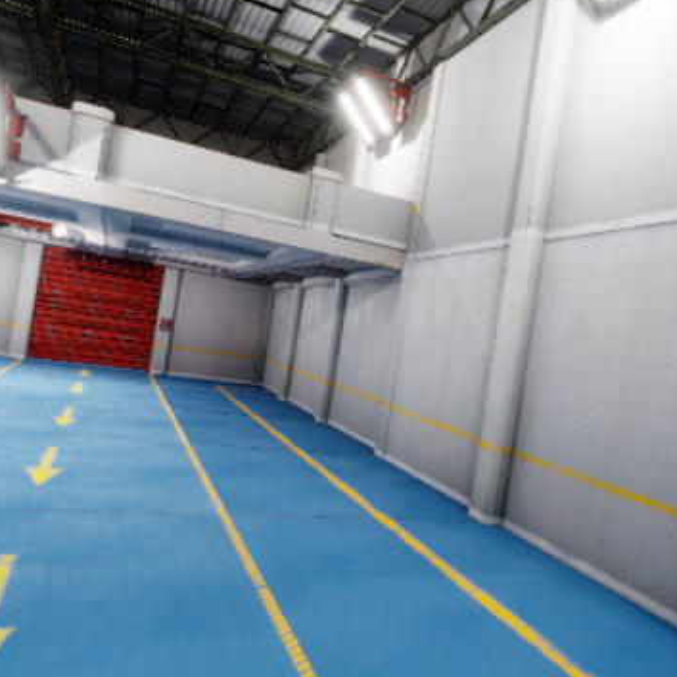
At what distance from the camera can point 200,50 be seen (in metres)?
16.6

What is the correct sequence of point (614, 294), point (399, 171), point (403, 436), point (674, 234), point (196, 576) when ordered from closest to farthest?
point (196, 576), point (674, 234), point (614, 294), point (403, 436), point (399, 171)

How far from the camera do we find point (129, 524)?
651cm

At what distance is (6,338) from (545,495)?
18924mm

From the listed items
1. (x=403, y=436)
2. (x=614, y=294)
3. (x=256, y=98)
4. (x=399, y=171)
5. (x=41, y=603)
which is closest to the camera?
(x=41, y=603)

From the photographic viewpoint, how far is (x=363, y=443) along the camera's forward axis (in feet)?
44.5

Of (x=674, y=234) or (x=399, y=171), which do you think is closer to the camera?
(x=674, y=234)

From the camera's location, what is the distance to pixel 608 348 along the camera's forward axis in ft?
22.6

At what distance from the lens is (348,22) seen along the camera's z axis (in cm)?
1365

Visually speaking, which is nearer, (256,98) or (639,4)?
(639,4)

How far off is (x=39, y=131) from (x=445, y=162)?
689cm

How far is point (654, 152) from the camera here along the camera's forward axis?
262 inches

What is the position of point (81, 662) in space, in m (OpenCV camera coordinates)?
(-1.56, 2.00, 3.93)

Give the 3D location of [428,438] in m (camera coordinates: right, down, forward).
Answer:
(1.61, 1.73, 10.55)

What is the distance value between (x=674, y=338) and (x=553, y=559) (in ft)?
9.83

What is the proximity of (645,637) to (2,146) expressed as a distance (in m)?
10.5

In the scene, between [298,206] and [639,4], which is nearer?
[639,4]

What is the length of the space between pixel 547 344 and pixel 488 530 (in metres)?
2.60

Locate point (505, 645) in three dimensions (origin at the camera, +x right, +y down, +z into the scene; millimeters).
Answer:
(1350, 2447, 4796)

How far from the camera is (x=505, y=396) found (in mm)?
8304

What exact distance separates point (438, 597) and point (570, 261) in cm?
452

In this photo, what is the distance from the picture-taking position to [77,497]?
283 inches

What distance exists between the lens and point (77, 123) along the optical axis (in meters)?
10.4
